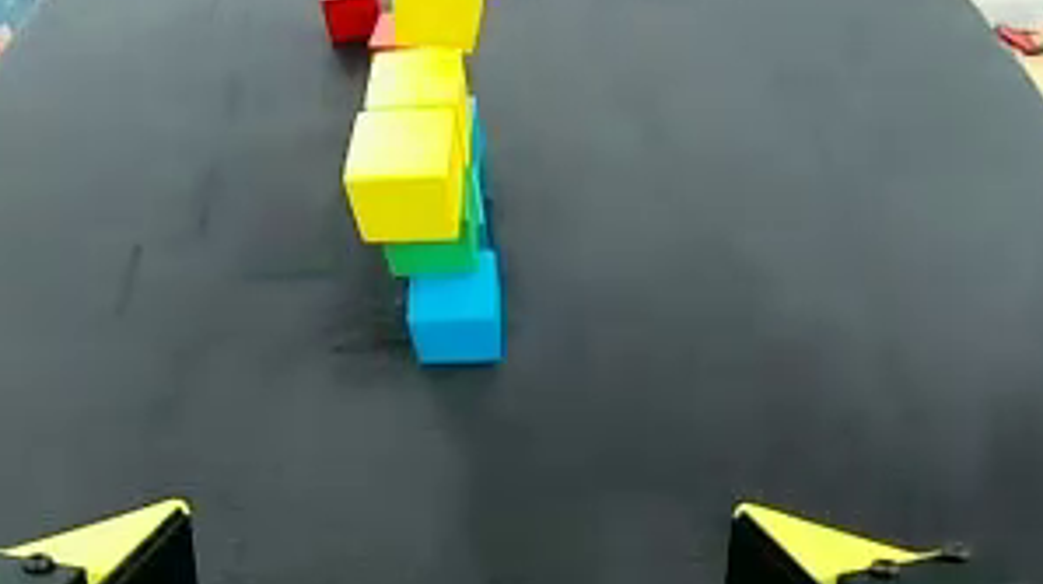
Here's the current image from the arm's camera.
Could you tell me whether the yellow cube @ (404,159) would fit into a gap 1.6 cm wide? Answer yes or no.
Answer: no
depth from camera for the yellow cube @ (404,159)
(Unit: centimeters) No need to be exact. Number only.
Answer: 21
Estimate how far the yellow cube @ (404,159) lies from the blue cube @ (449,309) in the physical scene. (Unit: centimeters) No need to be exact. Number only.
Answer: 6
